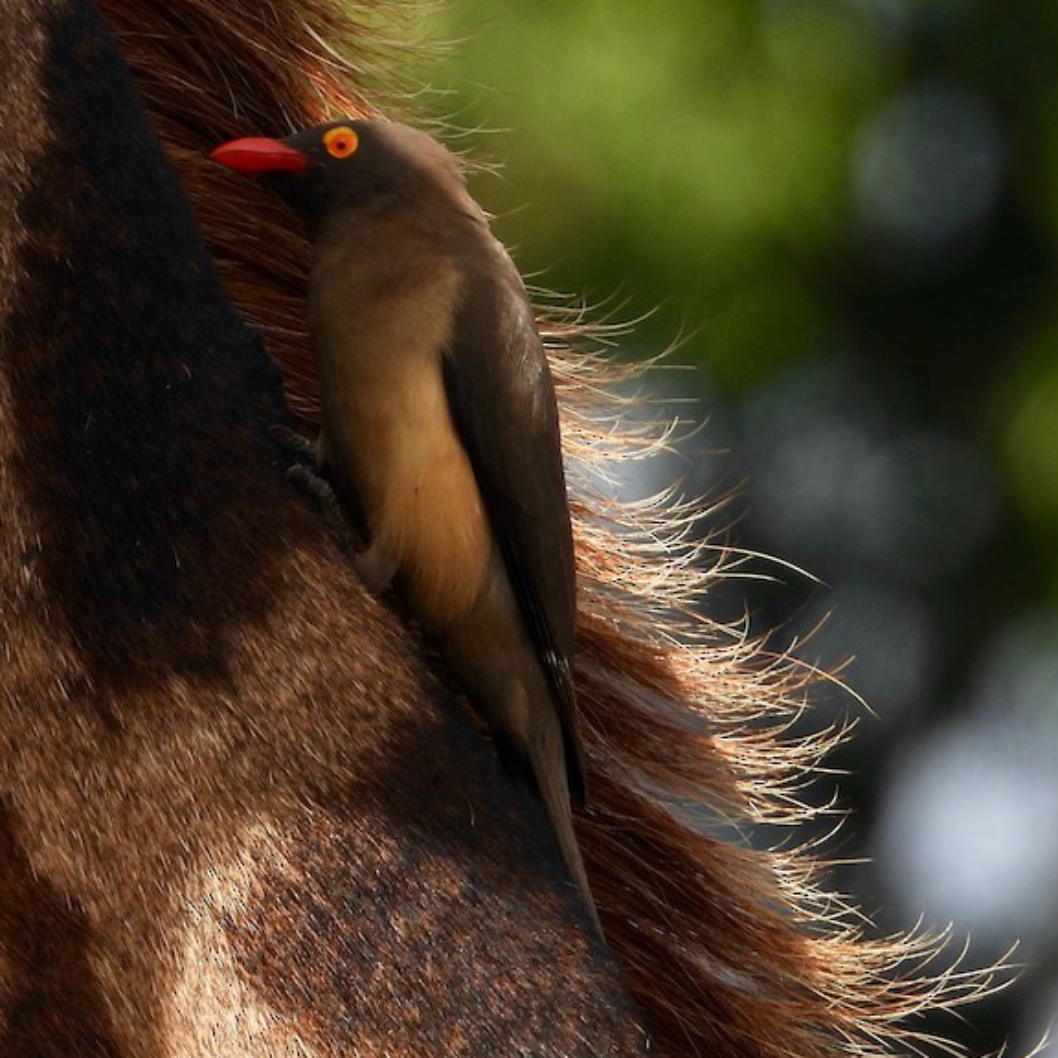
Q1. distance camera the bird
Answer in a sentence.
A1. From the viewpoint of this photo, the bird is 87.1 cm away.

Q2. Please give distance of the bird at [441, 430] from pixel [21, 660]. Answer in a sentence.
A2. The real-world distance between the bird at [441, 430] and pixel [21, 660] is approximately 13.2 cm.

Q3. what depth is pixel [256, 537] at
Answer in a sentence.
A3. Looking through the camera, pixel [256, 537] is about 80.0 cm away.

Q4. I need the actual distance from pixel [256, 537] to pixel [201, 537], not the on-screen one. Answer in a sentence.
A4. The real-world distance between pixel [256, 537] and pixel [201, 537] is approximately 1.2 cm.

